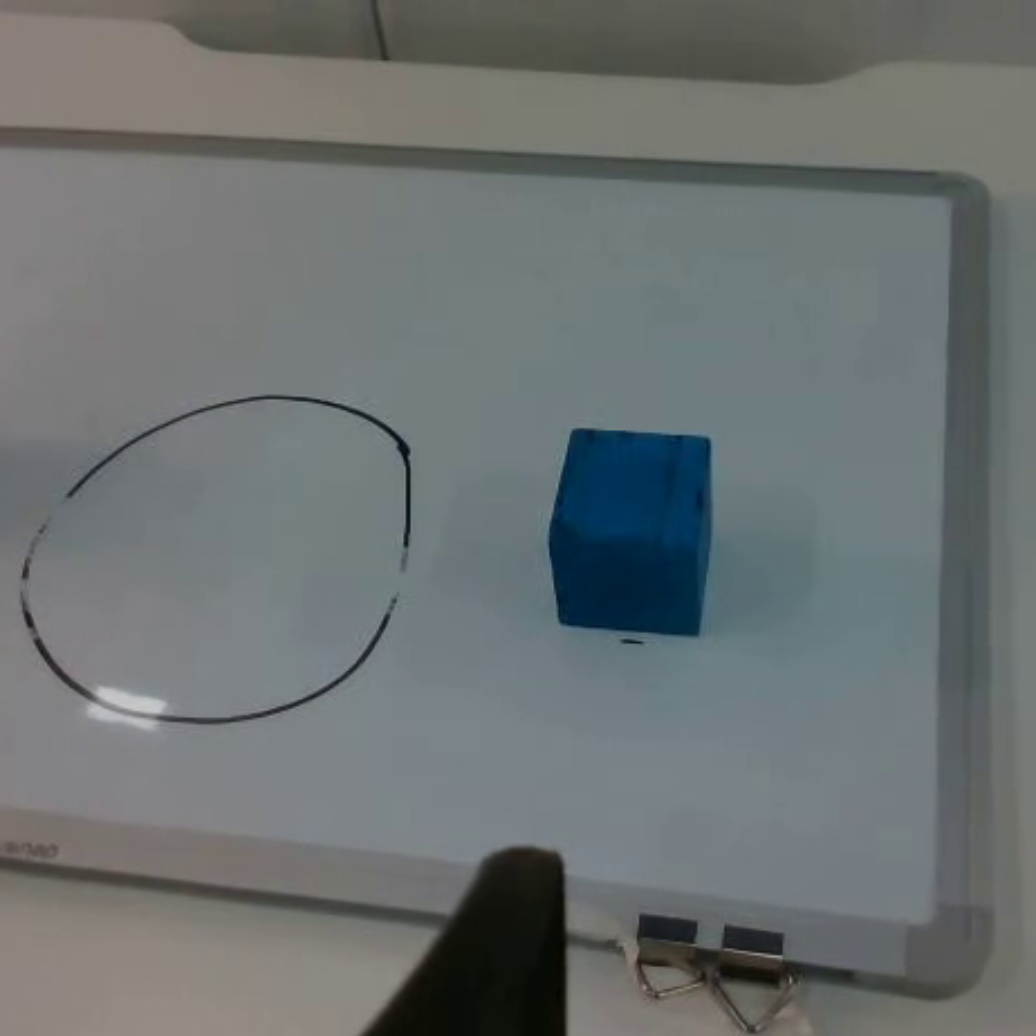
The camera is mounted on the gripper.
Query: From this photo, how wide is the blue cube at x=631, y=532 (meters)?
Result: It measures about 0.051 meters.
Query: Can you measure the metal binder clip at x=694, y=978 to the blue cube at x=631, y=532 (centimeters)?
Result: Somewhere around 13.6 centimeters.
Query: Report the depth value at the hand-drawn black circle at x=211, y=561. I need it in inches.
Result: Estimated at 19.9 inches.
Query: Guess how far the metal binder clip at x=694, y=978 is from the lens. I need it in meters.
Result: It's 0.396 meters away.
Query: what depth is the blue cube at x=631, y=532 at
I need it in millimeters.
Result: The blue cube at x=631, y=532 sits about 431 millimeters away.
